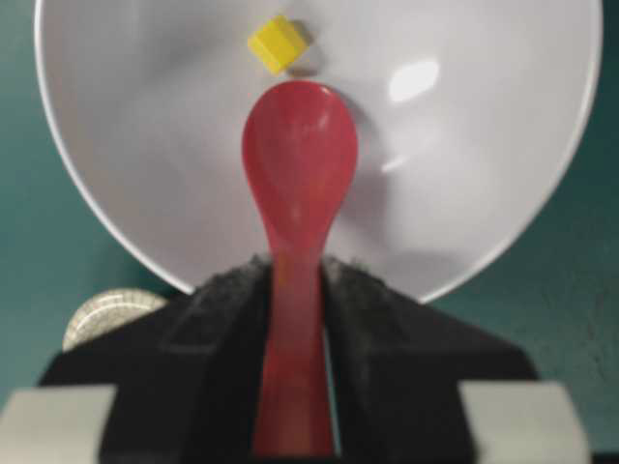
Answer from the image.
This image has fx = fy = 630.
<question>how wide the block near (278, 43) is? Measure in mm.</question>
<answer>Approximately 15 millimeters.</answer>
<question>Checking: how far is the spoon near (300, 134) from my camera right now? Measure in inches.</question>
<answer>Approximately 7.5 inches.</answer>
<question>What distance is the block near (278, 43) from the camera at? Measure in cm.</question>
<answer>Approximately 20.5 centimeters.</answer>
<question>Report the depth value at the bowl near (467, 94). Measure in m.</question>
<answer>Approximately 0.200 meters.</answer>
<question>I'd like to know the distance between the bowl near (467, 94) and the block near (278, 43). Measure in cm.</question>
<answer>Approximately 6.3 centimeters.</answer>
